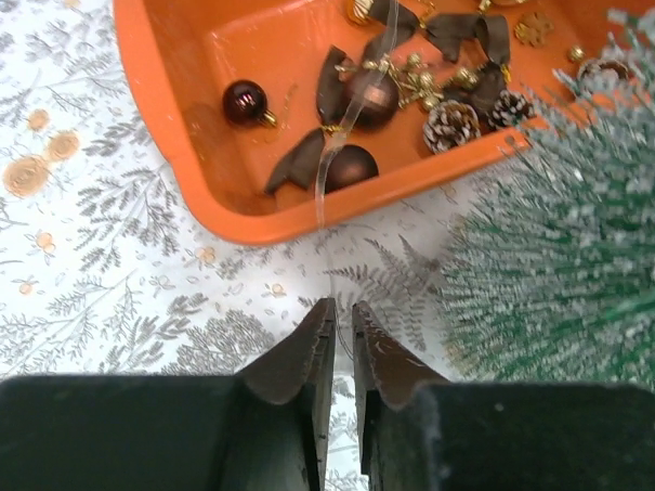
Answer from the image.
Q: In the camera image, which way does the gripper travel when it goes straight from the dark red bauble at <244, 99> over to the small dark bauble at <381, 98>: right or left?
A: right
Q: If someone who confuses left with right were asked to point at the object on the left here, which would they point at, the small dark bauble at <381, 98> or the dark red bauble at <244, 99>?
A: the small dark bauble
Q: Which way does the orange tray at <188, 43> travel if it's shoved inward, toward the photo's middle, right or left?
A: right
